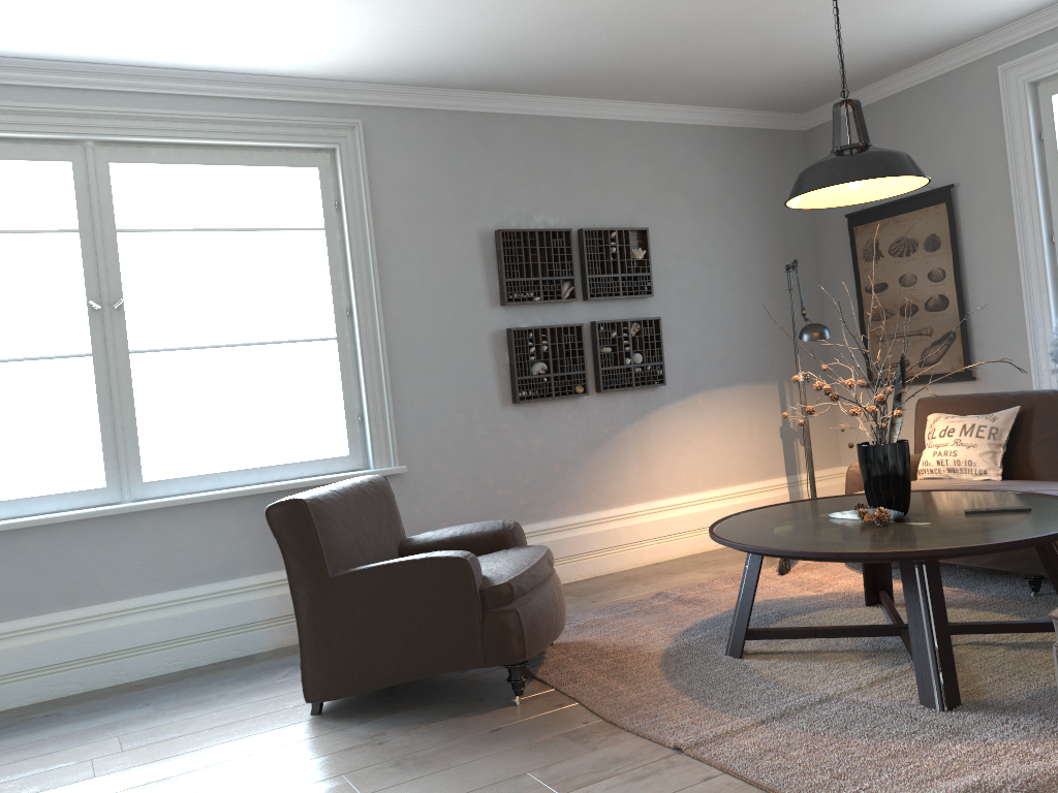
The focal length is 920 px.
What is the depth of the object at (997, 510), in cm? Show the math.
Edges: (964, 511), (1031, 509)
Actual size ≈ 23.4 cm
Size in pixels = √((1031 - 964)² + (511 - 509)²) = 67 px
Depth = focal length · actual size / size in pixels = 920 · 23.4 / 67 = 321.3 cm
